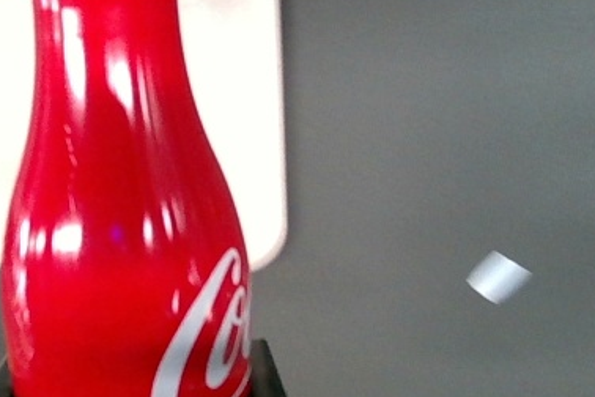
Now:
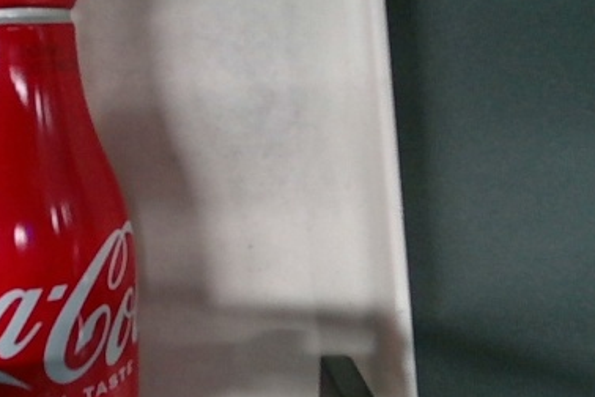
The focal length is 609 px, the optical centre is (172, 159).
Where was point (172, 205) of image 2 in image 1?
hidden
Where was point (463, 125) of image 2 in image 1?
[304, 3]
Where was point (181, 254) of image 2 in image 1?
hidden
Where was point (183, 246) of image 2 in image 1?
hidden
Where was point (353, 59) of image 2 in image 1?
out of view
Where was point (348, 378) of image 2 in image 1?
on the gripper
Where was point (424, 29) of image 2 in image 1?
out of view
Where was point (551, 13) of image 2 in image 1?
out of view
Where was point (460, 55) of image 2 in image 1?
out of view
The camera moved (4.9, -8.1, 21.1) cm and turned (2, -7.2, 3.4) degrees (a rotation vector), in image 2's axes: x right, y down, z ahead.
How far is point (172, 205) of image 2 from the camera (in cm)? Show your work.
Same point in image 1: hidden, so can't triangulate
Depth by eye ≈ 17.9 cm
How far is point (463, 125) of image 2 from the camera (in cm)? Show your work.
Same point in image 1: (304, 3)
Lens distortion: small
With the camera's turn undone = (304, 3) rotated by (-2, 7.2, -3.4) degrees = (376, 10)
Parallax in y = 10 - 125 = -115 px
Pixels from centre = 10 - 159 = -149 px
Depth = (focal length · move down - pixels from centre · move ahead) / parallax = (609 · (-8.1) - (-149) · 21.1) / (-115) = (-4932.9 - (-3143.9)) / (-115) = -1789 / (-115) = 15.6 cm
